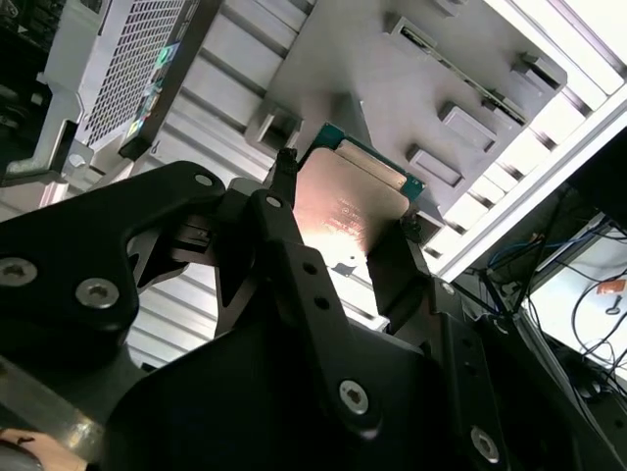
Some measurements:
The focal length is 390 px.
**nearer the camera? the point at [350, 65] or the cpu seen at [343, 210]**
cpu seen at [343, 210]

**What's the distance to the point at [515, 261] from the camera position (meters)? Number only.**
1.416

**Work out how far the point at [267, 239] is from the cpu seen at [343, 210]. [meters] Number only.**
0.058

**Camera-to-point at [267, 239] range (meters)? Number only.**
0.092

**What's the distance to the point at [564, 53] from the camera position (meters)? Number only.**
0.329

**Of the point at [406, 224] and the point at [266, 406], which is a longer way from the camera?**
point at [406, 224]

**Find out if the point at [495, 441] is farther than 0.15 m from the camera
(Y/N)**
N

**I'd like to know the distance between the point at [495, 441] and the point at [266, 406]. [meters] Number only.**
0.041

